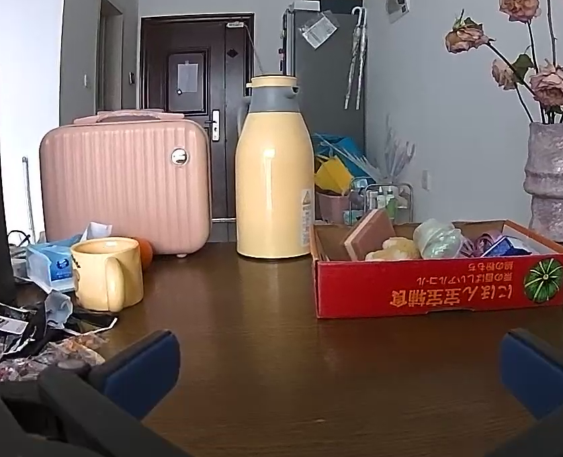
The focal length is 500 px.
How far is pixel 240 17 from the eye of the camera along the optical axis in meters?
4.751

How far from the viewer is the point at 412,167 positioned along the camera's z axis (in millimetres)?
2437

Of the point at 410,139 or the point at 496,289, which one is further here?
the point at 410,139

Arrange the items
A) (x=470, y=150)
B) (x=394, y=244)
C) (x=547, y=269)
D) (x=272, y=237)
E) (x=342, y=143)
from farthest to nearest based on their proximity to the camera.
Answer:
1. (x=342, y=143)
2. (x=470, y=150)
3. (x=272, y=237)
4. (x=394, y=244)
5. (x=547, y=269)

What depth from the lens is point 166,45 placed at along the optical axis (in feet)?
15.648

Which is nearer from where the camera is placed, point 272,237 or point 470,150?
point 272,237

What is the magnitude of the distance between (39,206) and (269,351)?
9.135 feet

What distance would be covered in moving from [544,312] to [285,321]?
0.315m

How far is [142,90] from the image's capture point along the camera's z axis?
4.836 metres

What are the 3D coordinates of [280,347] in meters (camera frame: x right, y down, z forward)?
(-0.002, 0.122, 0.506)

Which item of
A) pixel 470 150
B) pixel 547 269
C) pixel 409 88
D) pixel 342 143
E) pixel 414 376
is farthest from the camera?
pixel 342 143

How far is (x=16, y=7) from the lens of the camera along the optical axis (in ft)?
8.482

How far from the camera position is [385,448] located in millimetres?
326

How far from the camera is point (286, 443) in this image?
341mm

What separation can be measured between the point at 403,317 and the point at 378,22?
277.0 cm

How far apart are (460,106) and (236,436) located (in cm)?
177.5

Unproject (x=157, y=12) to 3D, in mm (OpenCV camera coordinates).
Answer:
(-1307, -2165, 4673)

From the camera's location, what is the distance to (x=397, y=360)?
1.510 ft

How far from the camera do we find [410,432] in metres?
0.343

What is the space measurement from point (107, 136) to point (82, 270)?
0.936 ft

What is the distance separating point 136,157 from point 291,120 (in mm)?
268

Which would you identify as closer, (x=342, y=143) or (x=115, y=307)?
(x=115, y=307)

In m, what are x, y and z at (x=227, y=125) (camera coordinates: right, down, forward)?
(-0.553, -1.022, 4.961)
